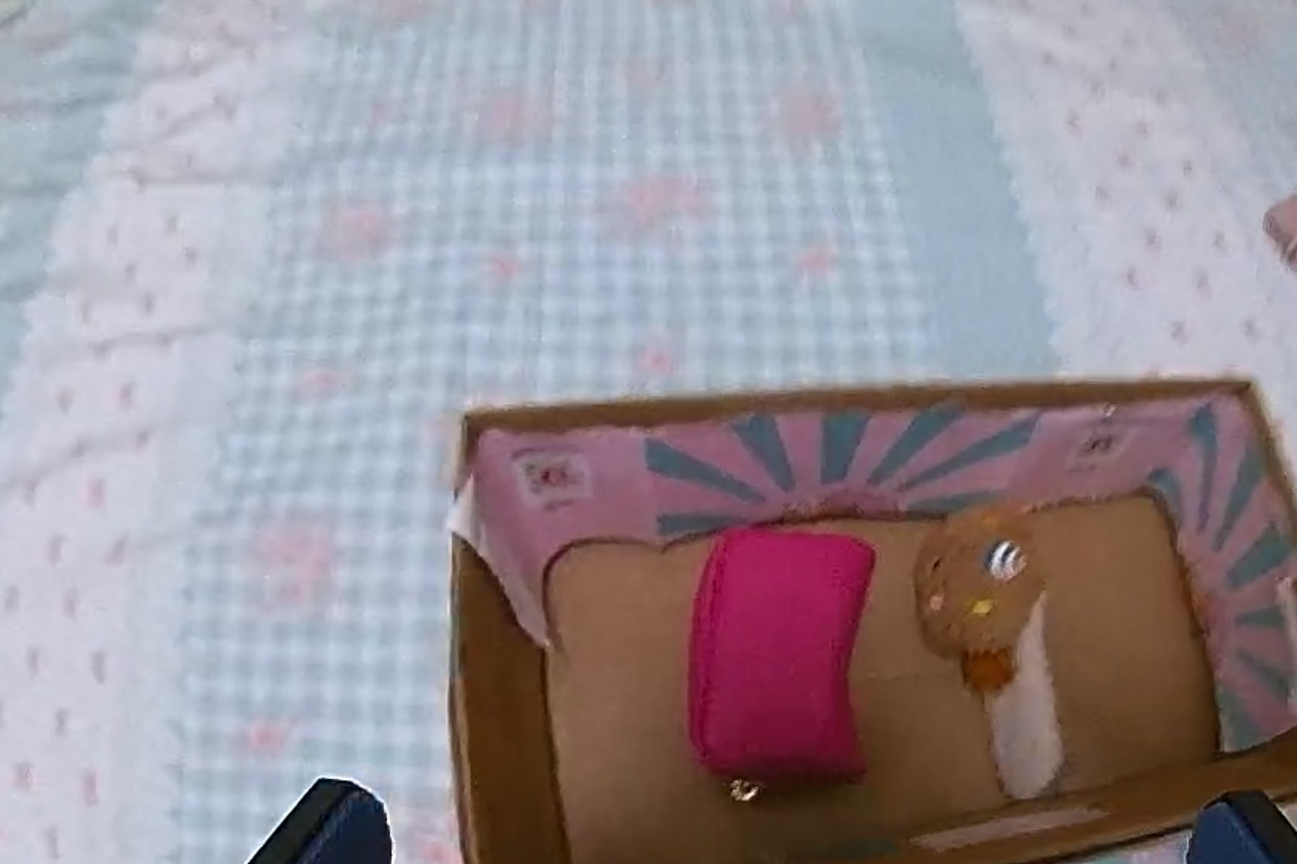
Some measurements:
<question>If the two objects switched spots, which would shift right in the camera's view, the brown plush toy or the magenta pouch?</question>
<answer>the magenta pouch</answer>
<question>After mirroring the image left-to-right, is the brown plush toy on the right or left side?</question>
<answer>left</answer>
